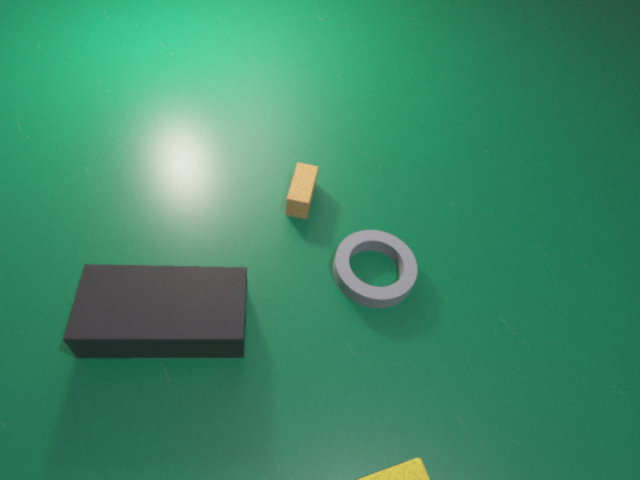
Input: I'm wondering whether the box at (x=158, y=312) is less wide than 20 cm.
Output: Yes.
Input: The roll of tape — how wide is it in reality?
Output: 11.1 cm.
Input: What length does the box at (x=158, y=312) have?
Output: 19.0 cm.
Input: Do you think the box at (x=158, y=312) or the roll of tape is closer to the camera?
Output: The box.
